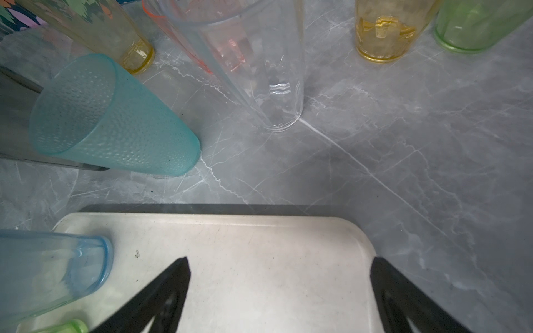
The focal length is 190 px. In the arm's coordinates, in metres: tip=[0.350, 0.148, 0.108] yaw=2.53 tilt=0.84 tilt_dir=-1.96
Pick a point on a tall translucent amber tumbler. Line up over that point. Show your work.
Tall translucent amber tumbler: at (391, 22)
Going straight down, the gripper lands at: (300, 250)
Gap right in the picture ~ 0.099 m
Gap up in the picture ~ 0.186 m
Picture right, in the arm's axes = (cos(yaw), sin(yaw)) = (cos(2.53), sin(2.53)) = (-0.819, 0.574)
Picture up, in the arm's axes = (-sin(yaw), cos(yaw)) = (-0.574, -0.819)
Move = gap right * picture right + gap up * picture up = 0.099 * (-0.819, 0.574) + 0.186 * (-0.574, -0.819) = (-0.188, -0.096) m
New position = tip + move = (0.350, 0.148) + (-0.188, -0.096) = (0.162, 0.052) m
Distance to move = sqrt((-0.188)**2 + (-0.096)**2) = 0.211 m
Already lined up (within 0.02 m)? 0.211 >= 0.02, so no
